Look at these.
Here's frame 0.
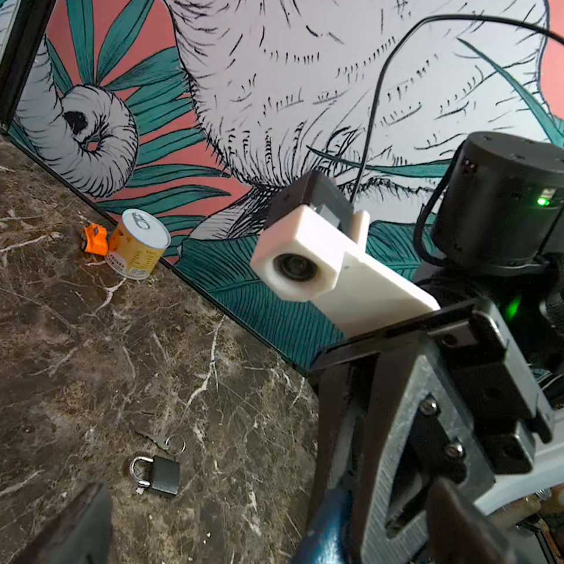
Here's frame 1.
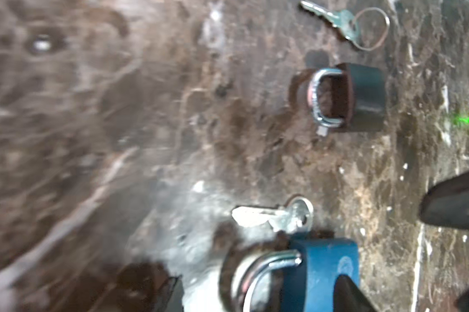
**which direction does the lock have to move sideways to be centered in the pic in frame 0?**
right

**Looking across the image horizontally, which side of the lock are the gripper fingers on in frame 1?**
left

